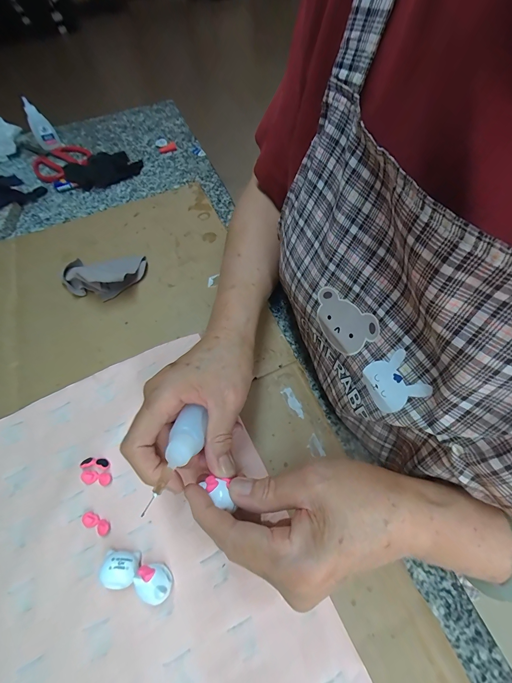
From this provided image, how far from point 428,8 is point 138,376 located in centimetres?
31.5

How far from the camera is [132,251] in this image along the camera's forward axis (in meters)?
0.381

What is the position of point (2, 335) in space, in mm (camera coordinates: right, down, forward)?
(-294, -6, 338)

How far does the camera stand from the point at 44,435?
271 millimetres

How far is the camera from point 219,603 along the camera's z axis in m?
0.206

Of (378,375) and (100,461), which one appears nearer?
(378,375)

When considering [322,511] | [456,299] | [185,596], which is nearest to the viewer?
[456,299]

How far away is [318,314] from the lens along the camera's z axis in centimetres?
21.9

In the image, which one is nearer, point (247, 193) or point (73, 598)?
point (73, 598)

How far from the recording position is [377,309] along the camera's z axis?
0.179m

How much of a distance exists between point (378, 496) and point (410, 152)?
0.590 ft

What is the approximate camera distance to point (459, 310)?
0.432 ft

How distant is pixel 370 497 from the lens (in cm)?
16.2

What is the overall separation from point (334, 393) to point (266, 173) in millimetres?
231

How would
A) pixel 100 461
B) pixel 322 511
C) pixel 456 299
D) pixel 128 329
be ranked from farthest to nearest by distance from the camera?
pixel 128 329
pixel 100 461
pixel 322 511
pixel 456 299

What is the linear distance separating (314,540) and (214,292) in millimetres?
267

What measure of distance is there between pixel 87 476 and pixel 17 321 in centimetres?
21.9

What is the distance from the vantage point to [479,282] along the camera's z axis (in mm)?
121

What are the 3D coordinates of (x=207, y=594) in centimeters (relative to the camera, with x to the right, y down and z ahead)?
(-3.4, 18.0, 20.9)

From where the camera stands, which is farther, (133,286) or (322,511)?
(133,286)

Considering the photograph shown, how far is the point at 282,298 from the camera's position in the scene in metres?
0.343

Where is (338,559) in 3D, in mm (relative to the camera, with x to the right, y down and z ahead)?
(41, 109, 147)

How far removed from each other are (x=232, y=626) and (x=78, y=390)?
0.235m
